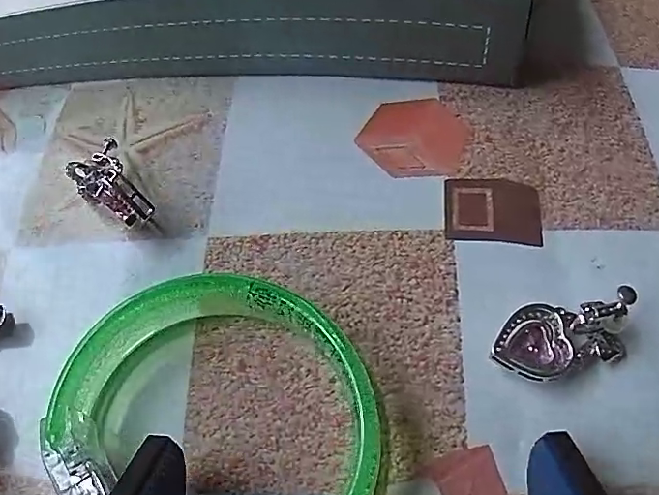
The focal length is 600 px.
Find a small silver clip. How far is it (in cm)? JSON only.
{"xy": [112, 189], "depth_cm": 14.6}
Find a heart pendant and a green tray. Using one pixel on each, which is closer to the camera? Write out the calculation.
Heart pendant: pixel (553, 344), depth ≈ 12.8 cm
Green tray: pixel (196, 47), depth ≈ 17.0 cm
Compare the depths: 12.8 < 17.0
Closer: heart pendant
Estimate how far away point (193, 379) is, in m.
0.136
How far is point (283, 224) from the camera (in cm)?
15.4
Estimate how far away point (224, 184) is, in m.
0.162
